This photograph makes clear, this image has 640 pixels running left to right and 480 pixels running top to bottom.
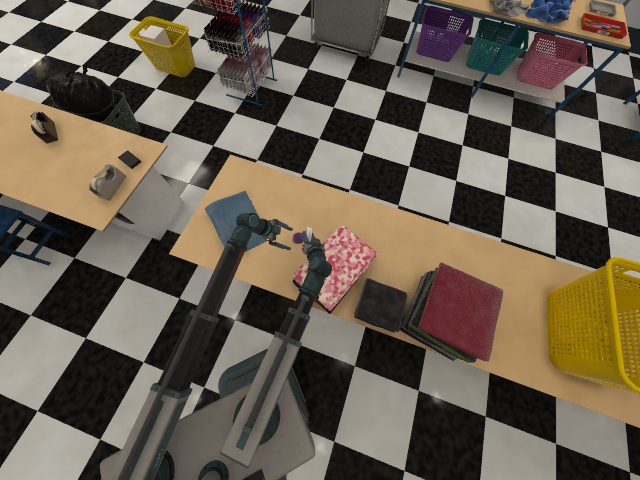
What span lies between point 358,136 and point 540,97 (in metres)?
2.12

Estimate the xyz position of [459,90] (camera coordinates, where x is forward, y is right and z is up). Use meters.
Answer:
(3.195, 1.715, 1.838)

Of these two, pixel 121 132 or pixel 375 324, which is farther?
pixel 121 132

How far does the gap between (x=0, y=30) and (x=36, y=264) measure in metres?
3.45

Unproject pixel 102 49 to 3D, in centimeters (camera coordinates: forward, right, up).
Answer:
(321.1, -268.7, 235.4)

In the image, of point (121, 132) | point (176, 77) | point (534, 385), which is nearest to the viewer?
point (534, 385)

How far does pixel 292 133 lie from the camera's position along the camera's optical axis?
282.8cm

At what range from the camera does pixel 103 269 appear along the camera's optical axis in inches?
86.02

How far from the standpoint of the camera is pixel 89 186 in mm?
1472

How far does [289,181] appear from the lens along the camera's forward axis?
165.7 centimetres

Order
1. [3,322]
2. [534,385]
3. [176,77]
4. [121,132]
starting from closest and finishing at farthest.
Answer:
[534,385]
[121,132]
[3,322]
[176,77]

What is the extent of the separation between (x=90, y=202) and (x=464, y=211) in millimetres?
2952

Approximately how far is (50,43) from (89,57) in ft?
1.93

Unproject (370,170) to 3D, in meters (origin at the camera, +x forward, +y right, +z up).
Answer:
(2.684, 0.521, 0.718)

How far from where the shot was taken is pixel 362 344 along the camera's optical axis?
2.04 metres

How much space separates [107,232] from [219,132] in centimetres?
143.9

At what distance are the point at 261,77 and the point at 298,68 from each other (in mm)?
478

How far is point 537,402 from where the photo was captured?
194.2 centimetres

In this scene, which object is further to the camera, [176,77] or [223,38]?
[176,77]

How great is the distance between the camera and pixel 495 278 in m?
1.47

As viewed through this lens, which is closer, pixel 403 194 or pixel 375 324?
pixel 375 324

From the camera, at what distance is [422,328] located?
42.83 inches

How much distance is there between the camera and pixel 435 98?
3125 millimetres
